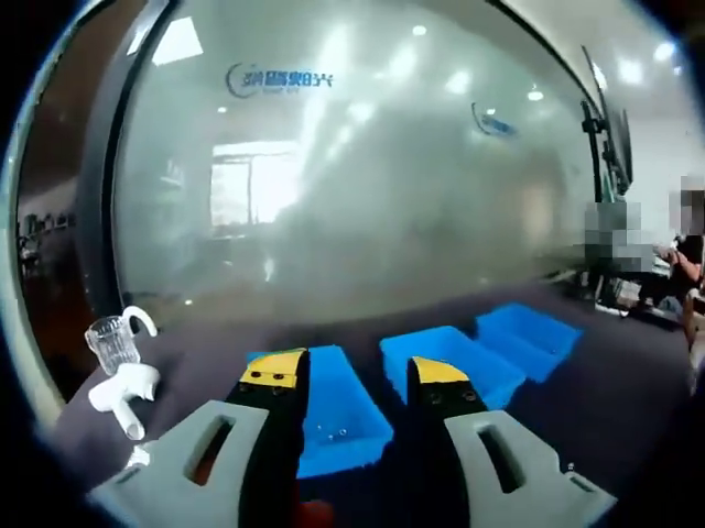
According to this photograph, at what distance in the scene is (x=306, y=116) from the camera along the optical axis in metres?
0.410

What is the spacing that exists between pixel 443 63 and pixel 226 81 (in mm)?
580

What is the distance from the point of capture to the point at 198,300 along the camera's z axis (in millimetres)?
403

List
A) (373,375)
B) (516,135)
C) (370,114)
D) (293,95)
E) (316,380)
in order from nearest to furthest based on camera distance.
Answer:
(316,380)
(373,375)
(293,95)
(370,114)
(516,135)

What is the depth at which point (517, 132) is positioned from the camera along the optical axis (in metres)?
0.596

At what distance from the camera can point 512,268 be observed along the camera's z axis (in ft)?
2.209

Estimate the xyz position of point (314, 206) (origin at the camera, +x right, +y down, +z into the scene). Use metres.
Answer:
(-0.088, -0.099, 0.450)

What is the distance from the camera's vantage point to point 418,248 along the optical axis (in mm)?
536

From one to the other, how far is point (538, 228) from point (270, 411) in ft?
3.182

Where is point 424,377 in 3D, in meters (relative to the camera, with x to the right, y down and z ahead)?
(0.027, 0.051, 0.086)

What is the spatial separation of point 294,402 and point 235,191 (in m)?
0.432

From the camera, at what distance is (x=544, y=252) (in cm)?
74.0

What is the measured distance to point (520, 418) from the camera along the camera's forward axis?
0.176 m

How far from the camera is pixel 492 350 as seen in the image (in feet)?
1.019

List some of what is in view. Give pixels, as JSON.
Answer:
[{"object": "frosted glass wall", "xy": [364, 187]}, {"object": "small glass jar", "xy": [112, 341]}]

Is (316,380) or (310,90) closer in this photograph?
(316,380)

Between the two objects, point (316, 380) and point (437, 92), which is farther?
point (437, 92)

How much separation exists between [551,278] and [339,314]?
3.156 ft
